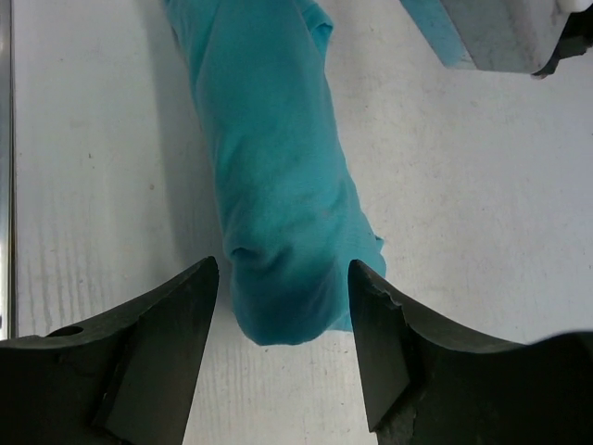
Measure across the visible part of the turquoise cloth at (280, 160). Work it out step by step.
Physical span ~ 6.0 cm
Endpoints: (214, 175), (340, 147)
Apparent span = sqrt((340 - 214)**2 + (175 - 147)**2) = 129 px
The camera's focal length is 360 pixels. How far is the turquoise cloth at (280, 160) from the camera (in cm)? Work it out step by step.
Depth = focal length * physical span / apparent span = 360 * 6.0 / 129 = 16.7 cm
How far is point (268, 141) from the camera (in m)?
0.156
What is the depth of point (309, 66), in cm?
16.1
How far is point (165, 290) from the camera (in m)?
0.106
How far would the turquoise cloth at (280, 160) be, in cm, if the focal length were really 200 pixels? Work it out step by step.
Depth = focal length * physical span / apparent span = 200 * 6.0 / 129 = 9.3 cm
